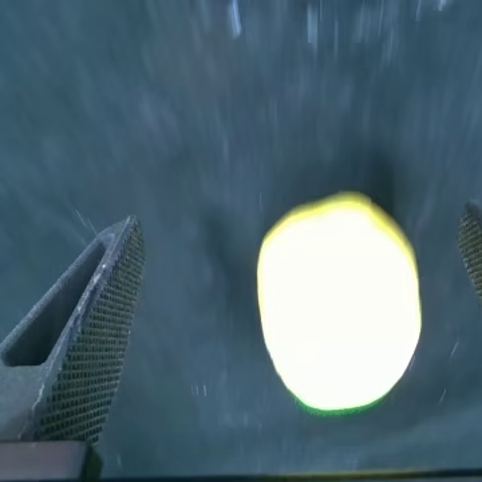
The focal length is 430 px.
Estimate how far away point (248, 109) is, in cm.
16.5
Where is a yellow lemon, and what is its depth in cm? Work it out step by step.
Position in the image: (338, 292)
Edge pixels: (260, 312), (418, 291)
Size in pixels = √((418 − 260)² + (312 − 291)²) = 159 px
Actual size ≈ 5.6 cm
Distance from the camera = focal length × actual size / size in pixels = 430 × 5.6 / 159 = 15.1 cm
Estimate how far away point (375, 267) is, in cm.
14.2
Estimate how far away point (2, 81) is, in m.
0.151
